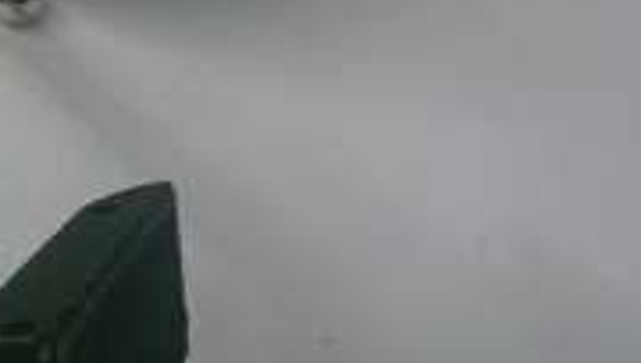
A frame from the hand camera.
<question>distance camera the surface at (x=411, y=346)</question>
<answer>roughly 14.0 cm</answer>
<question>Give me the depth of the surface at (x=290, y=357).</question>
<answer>roughly 13.6 cm</answer>
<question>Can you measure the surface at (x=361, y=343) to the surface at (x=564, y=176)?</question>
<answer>roughly 6.3 cm</answer>
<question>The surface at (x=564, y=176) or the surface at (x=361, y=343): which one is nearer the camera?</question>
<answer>the surface at (x=361, y=343)</answer>
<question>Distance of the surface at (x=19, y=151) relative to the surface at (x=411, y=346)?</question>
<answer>roughly 8.3 cm</answer>
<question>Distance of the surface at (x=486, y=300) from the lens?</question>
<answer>roughly 14.7 cm</answer>
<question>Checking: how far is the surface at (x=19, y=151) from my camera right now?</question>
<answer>roughly 15.3 cm</answer>
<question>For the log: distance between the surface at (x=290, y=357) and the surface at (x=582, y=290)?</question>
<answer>roughly 6.0 cm</answer>
